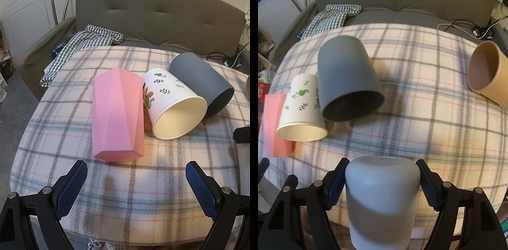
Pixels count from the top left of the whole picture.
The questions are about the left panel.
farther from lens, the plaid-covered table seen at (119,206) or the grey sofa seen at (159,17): the grey sofa
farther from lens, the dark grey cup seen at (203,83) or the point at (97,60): the point at (97,60)
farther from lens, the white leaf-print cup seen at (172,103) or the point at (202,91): the point at (202,91)
